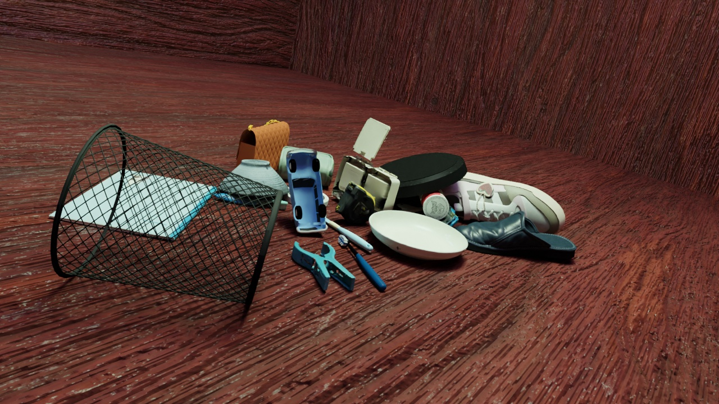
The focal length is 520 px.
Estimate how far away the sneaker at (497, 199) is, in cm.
114.4
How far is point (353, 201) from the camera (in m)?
0.956
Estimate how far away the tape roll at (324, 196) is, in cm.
104.9
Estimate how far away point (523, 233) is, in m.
0.991
